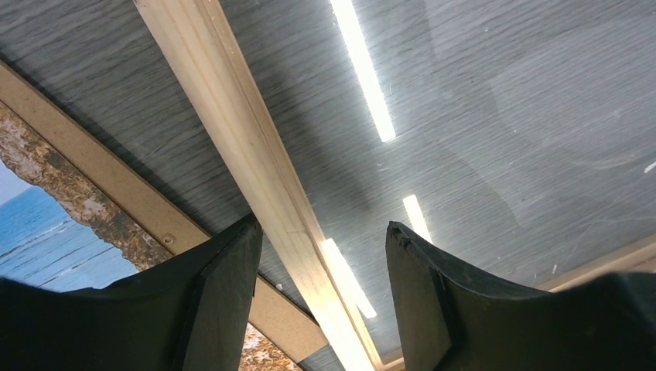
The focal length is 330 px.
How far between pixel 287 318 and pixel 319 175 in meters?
0.086

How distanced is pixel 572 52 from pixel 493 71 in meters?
0.039

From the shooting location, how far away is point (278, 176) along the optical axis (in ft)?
0.410

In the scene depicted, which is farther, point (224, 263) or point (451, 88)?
point (451, 88)

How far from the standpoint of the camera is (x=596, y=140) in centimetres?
17.8

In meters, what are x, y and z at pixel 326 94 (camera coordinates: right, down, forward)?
(0.000, -0.036, 0.131)

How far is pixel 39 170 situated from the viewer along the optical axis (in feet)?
0.377

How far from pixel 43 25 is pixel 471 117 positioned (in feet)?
0.529

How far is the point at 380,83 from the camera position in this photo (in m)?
0.134

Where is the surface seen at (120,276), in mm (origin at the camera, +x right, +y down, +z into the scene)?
(-90, 39, 143)

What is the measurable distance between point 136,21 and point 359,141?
0.090 m

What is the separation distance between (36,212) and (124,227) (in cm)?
2.9

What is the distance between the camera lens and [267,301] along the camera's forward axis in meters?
0.171

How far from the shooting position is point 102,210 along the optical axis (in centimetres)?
12.7

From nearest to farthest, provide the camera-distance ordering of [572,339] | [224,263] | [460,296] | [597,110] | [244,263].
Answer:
[572,339] < [460,296] < [224,263] < [244,263] < [597,110]

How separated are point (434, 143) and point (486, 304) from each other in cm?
10.8

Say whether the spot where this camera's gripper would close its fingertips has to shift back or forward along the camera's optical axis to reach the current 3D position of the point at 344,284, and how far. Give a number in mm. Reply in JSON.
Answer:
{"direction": "forward", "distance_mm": 34}

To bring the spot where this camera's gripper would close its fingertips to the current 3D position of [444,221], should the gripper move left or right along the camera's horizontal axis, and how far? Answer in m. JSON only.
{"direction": "right", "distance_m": 0.066}

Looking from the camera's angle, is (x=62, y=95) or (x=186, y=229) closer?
(x=62, y=95)

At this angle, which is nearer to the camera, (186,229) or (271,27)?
(271,27)

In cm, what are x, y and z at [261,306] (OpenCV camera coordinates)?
(-3.4, 6.2, 17.2)

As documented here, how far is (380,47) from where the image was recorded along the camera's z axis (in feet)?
0.418

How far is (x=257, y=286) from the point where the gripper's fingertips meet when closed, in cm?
4.8

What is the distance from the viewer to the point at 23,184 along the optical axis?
116mm

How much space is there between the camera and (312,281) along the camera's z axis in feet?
0.497

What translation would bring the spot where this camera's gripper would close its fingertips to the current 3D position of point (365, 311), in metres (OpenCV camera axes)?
(0.026, 0.056, 0.050)

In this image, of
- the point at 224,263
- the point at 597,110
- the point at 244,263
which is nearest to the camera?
the point at 224,263
